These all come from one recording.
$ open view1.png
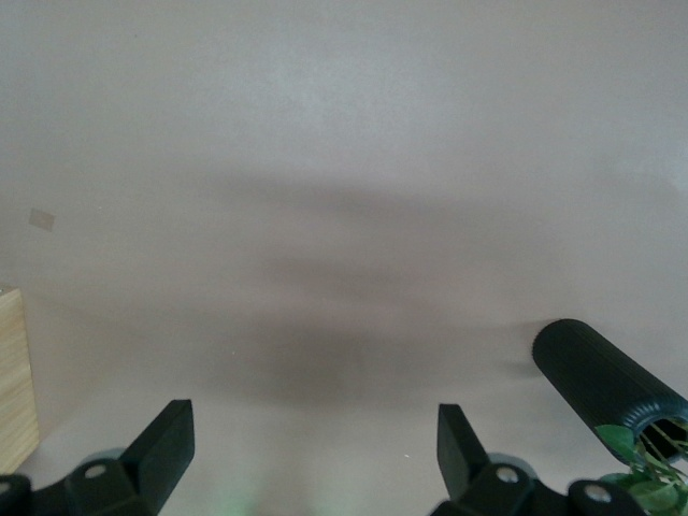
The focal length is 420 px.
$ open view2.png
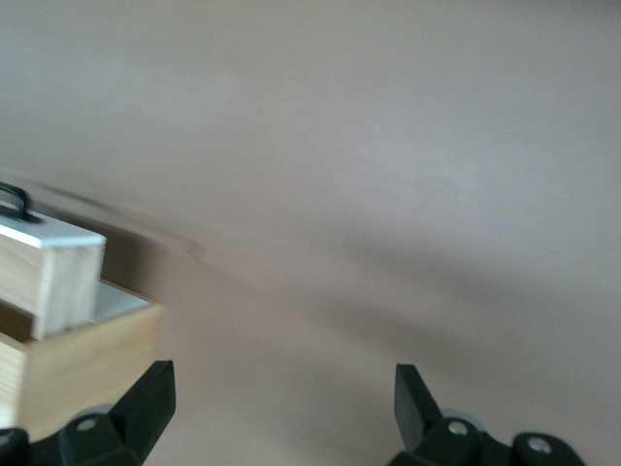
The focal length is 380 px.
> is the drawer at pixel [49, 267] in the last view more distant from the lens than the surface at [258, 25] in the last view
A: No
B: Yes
A
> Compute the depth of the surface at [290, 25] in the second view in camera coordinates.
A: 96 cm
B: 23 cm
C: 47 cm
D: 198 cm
C
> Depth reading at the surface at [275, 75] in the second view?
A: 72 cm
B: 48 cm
B
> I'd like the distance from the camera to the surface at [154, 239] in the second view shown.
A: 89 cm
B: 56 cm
B
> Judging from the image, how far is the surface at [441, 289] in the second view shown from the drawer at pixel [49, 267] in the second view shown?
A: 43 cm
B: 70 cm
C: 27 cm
A
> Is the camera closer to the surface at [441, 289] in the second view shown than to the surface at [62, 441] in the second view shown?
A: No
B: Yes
A
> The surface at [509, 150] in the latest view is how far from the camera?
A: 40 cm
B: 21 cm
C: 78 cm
A
